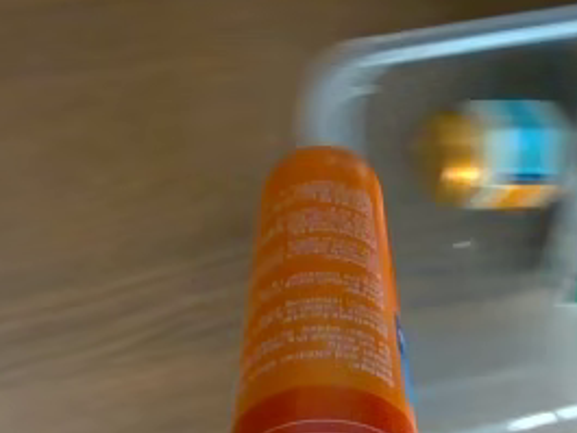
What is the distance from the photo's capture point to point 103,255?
30.0 centimetres

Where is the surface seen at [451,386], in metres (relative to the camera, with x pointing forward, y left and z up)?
(0.334, -0.080, -0.083)

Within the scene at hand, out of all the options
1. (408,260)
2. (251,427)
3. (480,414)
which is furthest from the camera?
(480,414)

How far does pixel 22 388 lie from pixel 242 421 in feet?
0.789

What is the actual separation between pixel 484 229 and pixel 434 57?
0.080 meters

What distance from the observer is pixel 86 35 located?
0.935 ft

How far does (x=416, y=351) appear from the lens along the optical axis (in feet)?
1.077

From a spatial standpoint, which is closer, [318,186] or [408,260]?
[318,186]

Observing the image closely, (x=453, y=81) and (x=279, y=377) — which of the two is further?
(x=453, y=81)

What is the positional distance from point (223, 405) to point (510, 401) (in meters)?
0.143

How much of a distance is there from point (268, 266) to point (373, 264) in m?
0.018

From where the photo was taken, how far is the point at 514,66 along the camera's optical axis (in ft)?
1.016

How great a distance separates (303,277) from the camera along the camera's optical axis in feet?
0.373

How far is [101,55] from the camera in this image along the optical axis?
28.7 centimetres

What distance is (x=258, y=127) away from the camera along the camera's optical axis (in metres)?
0.300

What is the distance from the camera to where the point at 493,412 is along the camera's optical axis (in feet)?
1.116

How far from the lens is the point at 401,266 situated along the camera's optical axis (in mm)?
319

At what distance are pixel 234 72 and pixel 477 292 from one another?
0.488ft

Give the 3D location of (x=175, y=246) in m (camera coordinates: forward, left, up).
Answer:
(0.304, 0.047, -0.013)

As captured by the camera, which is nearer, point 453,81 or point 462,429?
point 453,81

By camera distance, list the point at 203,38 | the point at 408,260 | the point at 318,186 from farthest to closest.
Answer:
the point at 408,260, the point at 203,38, the point at 318,186

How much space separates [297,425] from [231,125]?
22.2 centimetres

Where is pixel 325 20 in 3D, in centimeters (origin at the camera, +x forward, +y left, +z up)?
(29.6, -1.6, 7.9)
